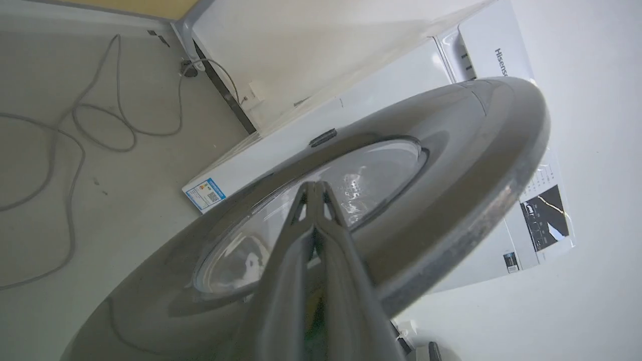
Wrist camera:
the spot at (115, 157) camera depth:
23.0 in
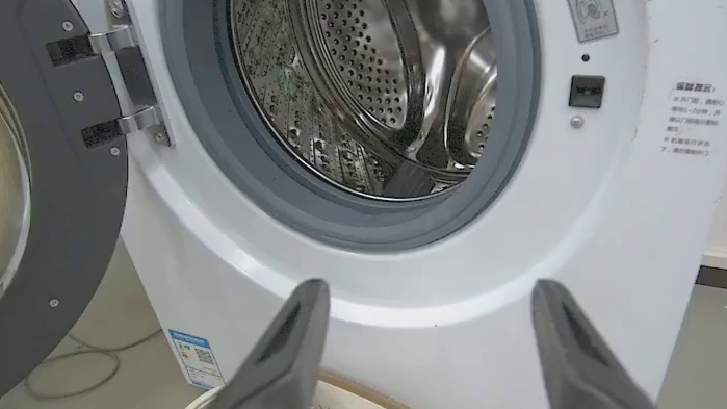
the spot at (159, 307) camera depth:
26.9 in
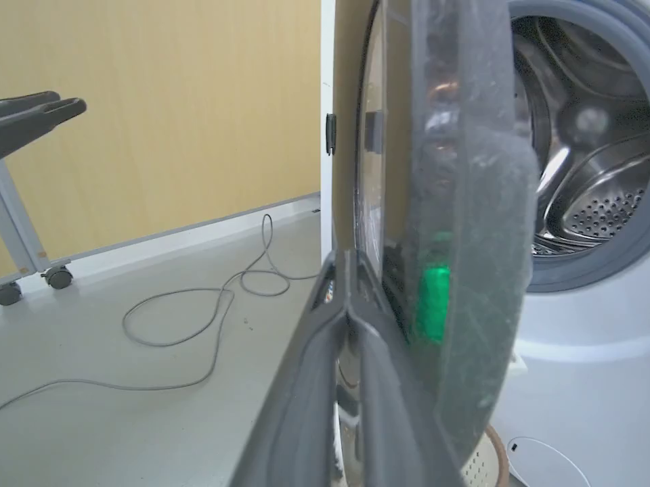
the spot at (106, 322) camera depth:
32.6 in
